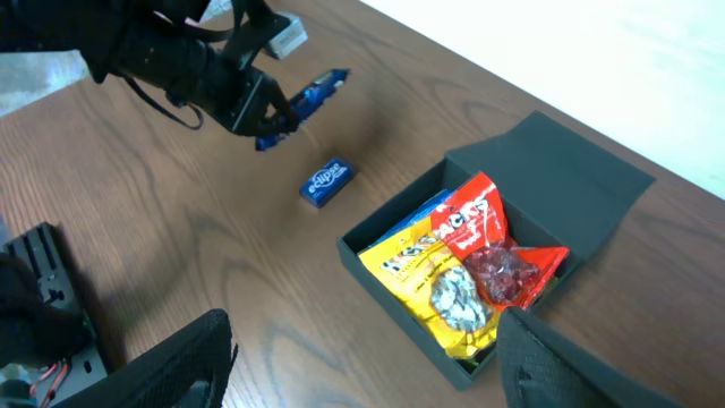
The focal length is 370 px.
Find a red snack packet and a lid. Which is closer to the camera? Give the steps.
Red snack packet: pixel (512, 270), depth ≈ 40.4 cm
Lid: pixel (574, 187), depth ≈ 52.8 cm
Depths: 40.4 < 52.8
Closer: red snack packet
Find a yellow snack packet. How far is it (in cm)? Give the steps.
Pixel: (411, 261)
Opposite edges: (393, 236), (478, 349)
Span in the image = √((478 - 393)² + (349 - 236)²) = 141 px
Physical span ≈ 14.7 cm
Depth = focal length × physical span / span in the image = 370 × 14.7 / 141 = 38.6 cm
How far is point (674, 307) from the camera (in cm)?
42.9
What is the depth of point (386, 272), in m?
0.389
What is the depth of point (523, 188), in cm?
47.1
